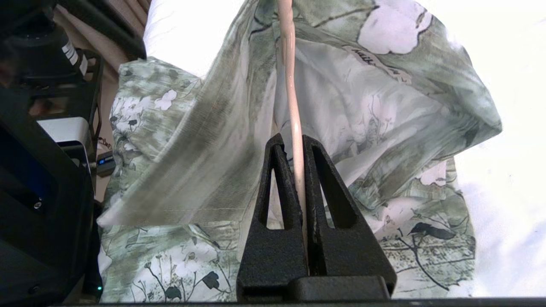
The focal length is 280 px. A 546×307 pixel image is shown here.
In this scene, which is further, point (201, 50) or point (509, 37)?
point (201, 50)

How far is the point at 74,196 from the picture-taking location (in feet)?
1.29

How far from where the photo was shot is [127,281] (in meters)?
0.31

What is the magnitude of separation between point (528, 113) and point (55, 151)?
1.842ft

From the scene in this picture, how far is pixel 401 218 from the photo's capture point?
262 mm

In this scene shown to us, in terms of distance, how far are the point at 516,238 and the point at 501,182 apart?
0.05 m

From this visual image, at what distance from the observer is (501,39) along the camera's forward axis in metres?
0.33

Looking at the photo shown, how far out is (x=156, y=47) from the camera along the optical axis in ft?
1.88

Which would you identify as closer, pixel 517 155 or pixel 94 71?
pixel 517 155

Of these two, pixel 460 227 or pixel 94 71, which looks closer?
pixel 460 227

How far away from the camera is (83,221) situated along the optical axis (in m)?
0.40

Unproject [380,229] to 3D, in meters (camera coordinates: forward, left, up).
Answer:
(0.259, -0.101, -0.070)

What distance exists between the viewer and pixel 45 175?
13.75 inches

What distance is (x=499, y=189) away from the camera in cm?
25.7

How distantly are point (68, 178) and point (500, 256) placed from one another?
512 millimetres

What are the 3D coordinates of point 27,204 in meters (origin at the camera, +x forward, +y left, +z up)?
(0.344, 0.309, -0.061)

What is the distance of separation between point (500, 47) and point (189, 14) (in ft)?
1.85
